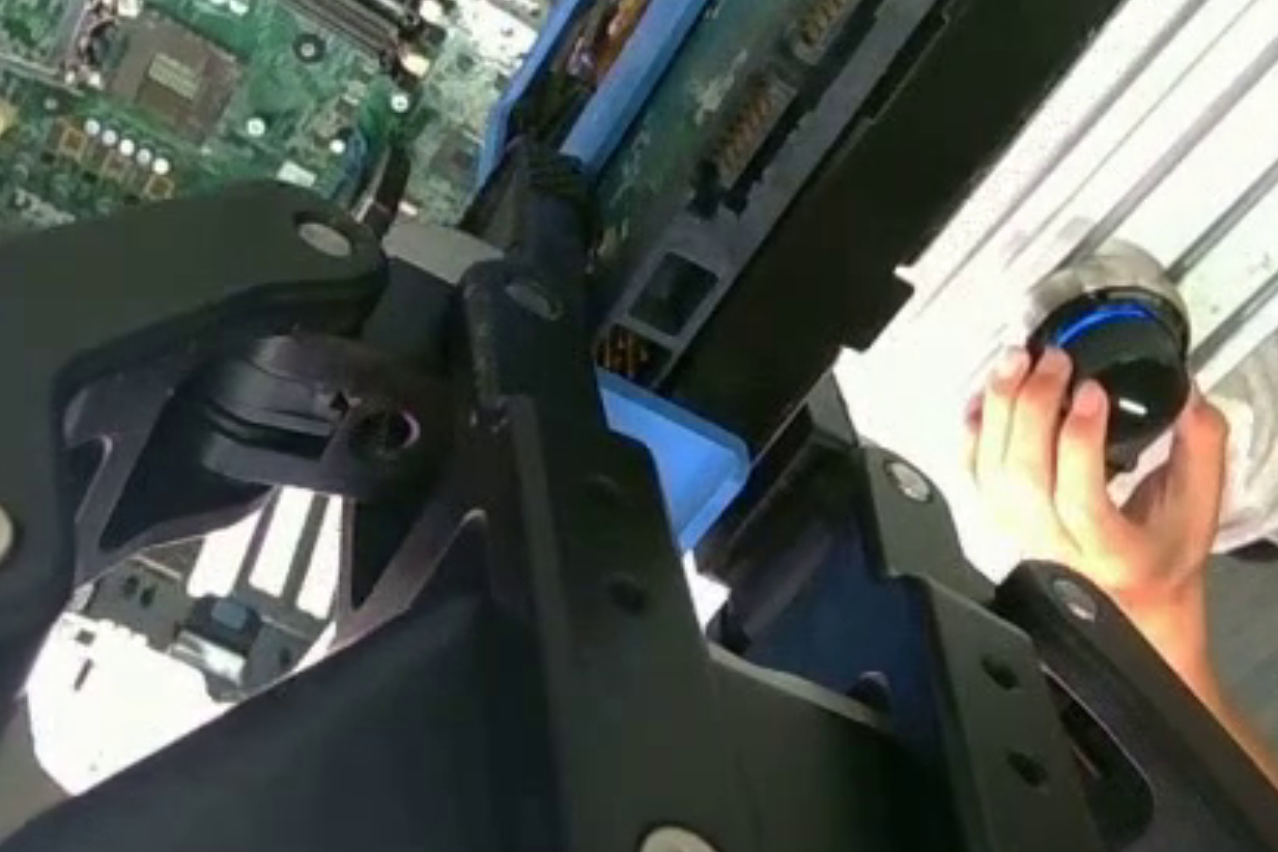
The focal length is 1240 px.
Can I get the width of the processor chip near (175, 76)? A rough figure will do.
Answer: About 4 cm
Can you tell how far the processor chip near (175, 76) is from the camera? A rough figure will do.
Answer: About 47 cm
